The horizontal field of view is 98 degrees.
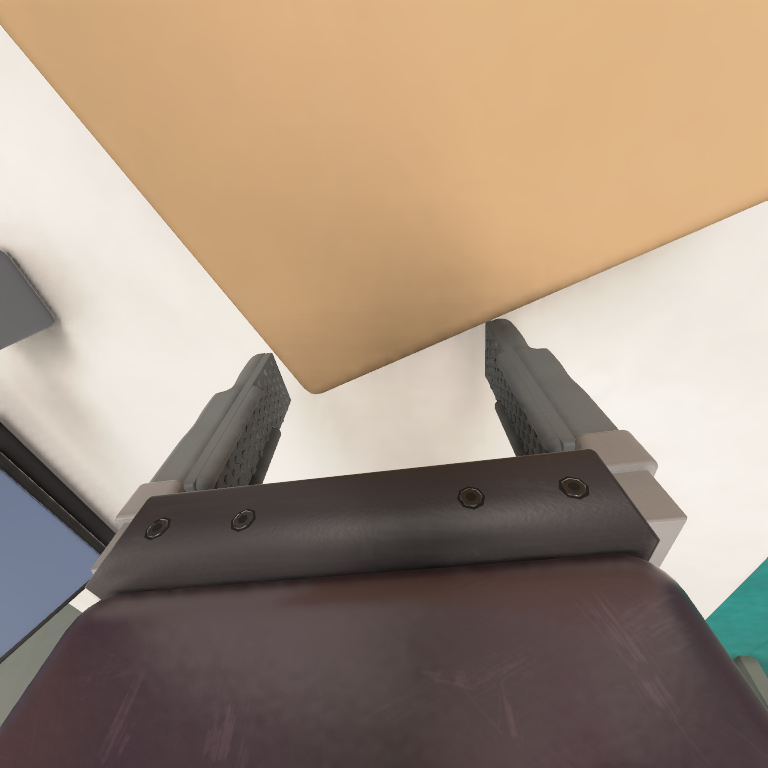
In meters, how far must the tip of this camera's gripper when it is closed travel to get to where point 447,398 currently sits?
0.075

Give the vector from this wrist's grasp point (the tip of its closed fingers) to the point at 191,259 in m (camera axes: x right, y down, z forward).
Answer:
(-0.105, -0.060, 0.030)

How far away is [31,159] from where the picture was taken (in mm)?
165

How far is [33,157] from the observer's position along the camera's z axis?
0.164m

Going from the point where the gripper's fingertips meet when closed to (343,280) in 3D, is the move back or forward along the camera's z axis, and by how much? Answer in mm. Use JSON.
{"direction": "back", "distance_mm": 69}

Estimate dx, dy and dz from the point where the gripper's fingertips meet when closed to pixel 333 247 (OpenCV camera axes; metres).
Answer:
(-0.011, -0.024, -0.073)

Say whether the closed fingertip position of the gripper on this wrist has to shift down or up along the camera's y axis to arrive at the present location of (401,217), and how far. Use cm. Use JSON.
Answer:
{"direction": "up", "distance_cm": 2.8}

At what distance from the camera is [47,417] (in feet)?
0.942

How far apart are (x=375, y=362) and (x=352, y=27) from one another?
0.225 ft

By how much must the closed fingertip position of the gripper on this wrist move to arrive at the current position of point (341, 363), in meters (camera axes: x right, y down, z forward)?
(-0.011, 0.003, -0.054)

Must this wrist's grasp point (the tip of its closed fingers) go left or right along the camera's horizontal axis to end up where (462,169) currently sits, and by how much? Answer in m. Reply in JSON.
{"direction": "right", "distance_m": 0.017}

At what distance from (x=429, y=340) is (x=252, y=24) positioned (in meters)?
0.071

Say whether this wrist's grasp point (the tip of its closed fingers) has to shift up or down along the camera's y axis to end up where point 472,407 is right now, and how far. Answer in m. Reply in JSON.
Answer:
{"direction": "down", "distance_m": 0.025}

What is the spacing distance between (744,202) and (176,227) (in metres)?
0.123

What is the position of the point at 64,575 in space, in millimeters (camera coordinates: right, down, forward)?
(-332, 199, 343)

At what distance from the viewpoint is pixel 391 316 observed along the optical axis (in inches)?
3.47

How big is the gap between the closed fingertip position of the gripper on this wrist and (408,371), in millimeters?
54

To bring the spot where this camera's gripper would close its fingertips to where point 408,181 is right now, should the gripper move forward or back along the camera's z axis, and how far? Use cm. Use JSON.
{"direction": "back", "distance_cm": 8.3}

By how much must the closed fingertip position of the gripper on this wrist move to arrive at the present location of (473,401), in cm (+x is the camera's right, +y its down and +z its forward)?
(5.9, 2.1, 5.7)

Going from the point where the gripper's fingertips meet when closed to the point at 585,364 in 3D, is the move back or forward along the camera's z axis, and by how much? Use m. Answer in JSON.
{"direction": "forward", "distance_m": 0.032}
